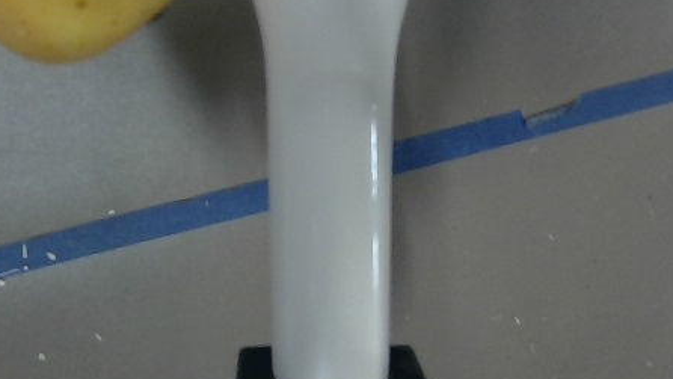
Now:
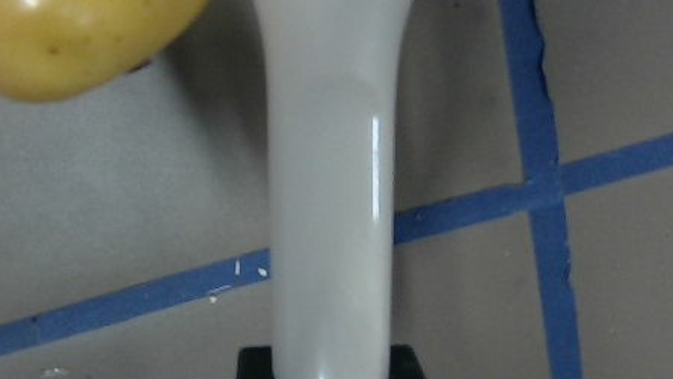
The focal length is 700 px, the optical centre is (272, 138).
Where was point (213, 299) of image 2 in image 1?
[2, 282]
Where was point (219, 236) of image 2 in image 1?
[3, 218]
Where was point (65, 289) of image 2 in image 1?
out of view
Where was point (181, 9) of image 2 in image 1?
moved
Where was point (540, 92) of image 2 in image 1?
hidden
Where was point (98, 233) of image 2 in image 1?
out of view
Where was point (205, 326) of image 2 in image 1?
out of view
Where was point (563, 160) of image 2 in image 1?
hidden
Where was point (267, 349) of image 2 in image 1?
on the gripper
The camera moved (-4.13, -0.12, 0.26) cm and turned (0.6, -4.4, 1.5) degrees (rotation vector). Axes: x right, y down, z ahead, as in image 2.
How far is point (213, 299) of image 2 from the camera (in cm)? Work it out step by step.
Same point in image 1: (2, 282)
Lens distortion: small
Without the rotation = (2, 282) rotated by (-0.6, 4.4, -1.5) degrees = (65, 292)
Shift in x = 65 − 213 = -148 px
Pixels from centre = 65 − 272 = -207 px
Depth = (focal length × move right − pixels from centre × move ahead) / shift = (700 × (-4.13) − (-207) × 0.26) / (-148) = (-2891 − (-53.82)) / (-148) = -2837.18 / (-148) = 19.2 cm
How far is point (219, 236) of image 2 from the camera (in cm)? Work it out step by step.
Same point in image 1: (3, 218)
Lens distortion: small
Without the rotation = (3, 218) rotated by (-0.6, 4.4, -1.5) degrees = (65, 229)
Shift in x = 65 − 219 = -154 px
Pixels from centre = 65 − 272 = -207 px
Depth = (focal length × move right − pixels from centre × move ahead) / shift = (700 × (-4.13) − (-207) × 0.26) / (-154) = (-2891 − (-53.82)) / (-154) = -2837.18 / (-154) = 18.4 cm
